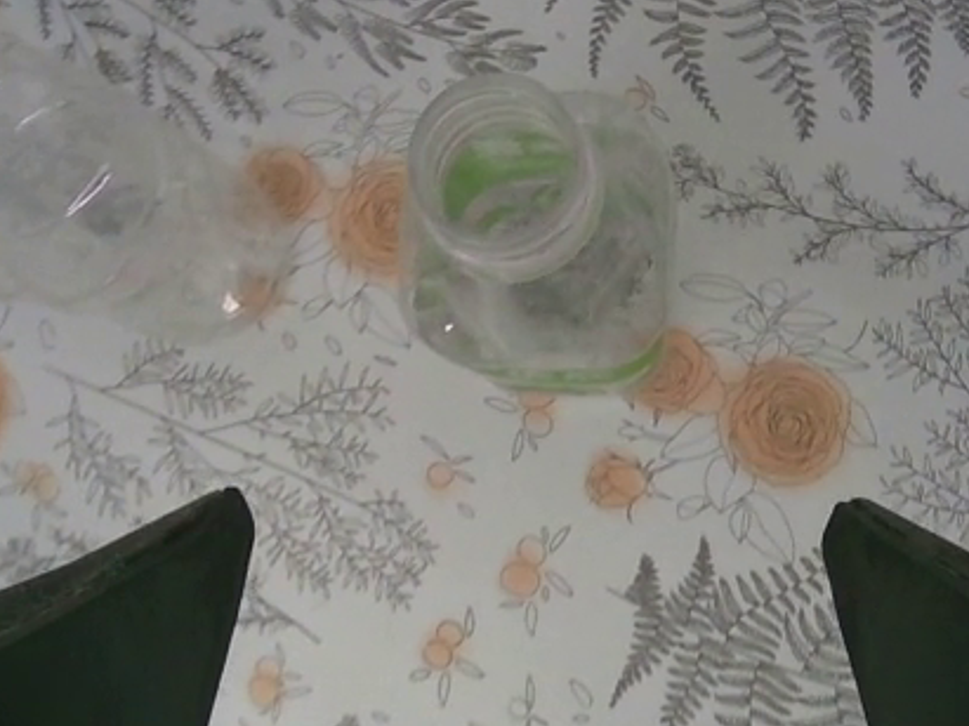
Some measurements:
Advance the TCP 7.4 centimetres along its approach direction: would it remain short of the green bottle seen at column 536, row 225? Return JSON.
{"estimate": false}

